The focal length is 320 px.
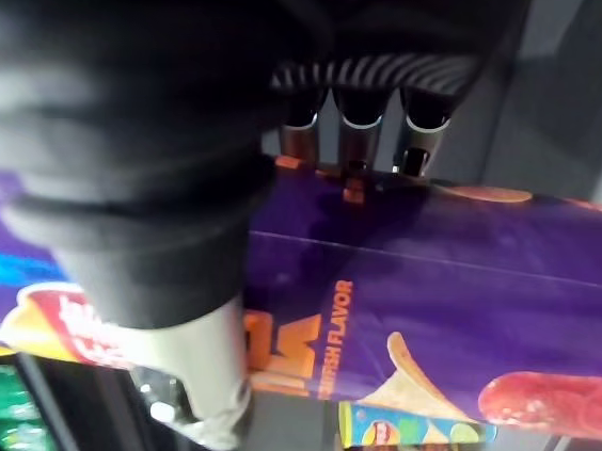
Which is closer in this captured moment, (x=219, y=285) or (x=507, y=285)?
(x=219, y=285)

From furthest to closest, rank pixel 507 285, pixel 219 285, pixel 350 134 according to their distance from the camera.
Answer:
pixel 350 134 > pixel 507 285 > pixel 219 285

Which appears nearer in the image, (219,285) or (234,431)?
(219,285)

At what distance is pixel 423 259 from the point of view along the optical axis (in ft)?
0.277

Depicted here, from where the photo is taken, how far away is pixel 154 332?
6.1 cm

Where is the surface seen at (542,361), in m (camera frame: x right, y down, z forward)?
(0.062, 0.035, 0.079)

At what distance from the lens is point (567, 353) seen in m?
0.079

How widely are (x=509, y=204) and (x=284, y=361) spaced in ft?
0.263

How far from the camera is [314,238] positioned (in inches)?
3.40

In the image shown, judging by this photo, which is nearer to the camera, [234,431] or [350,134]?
[234,431]

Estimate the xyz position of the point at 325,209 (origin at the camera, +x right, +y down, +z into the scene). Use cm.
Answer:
(0.7, -0.4, 9.1)

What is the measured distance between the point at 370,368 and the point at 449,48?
7.6cm

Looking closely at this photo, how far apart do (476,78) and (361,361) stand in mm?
77

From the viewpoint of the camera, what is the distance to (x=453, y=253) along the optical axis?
85 mm

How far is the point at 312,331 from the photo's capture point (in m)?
0.084

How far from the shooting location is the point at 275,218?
8.9cm

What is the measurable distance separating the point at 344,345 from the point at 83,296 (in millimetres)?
71

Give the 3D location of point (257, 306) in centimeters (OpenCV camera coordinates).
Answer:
(-1.1, 2.2, 8.5)

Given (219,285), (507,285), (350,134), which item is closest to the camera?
(219,285)

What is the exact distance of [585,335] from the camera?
7.9cm

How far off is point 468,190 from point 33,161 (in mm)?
104

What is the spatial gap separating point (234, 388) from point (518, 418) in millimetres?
76

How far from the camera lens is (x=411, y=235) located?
0.287 ft
